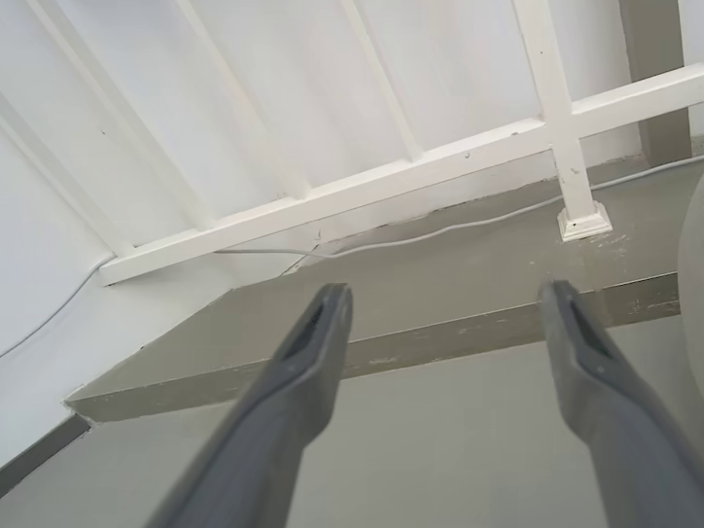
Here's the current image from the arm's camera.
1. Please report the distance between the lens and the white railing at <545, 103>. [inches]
22.0 in
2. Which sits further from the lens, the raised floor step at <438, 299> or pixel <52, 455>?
Pixel <52, 455>
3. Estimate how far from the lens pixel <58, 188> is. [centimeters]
84.8 cm
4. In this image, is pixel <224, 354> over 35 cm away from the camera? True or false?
True
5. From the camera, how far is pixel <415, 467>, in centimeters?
57.4 cm
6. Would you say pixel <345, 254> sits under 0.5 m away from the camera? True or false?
False
